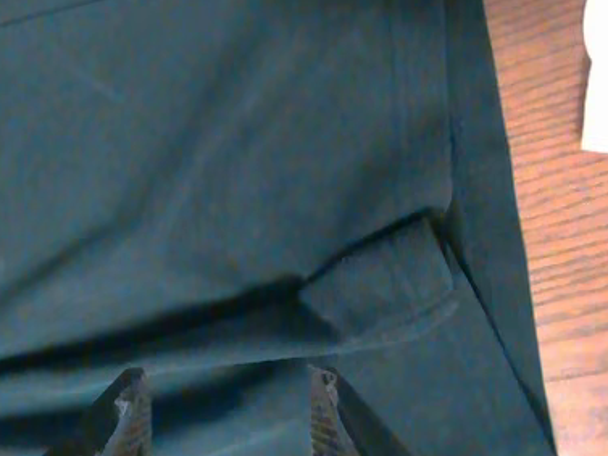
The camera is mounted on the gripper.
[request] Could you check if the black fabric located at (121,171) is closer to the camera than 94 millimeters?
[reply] No
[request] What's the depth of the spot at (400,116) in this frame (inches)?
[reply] 8.3 inches
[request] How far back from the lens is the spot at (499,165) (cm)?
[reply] 21.6 centimeters
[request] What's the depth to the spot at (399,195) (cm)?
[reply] 22.0 centimeters
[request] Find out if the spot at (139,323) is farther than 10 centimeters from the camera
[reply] Yes
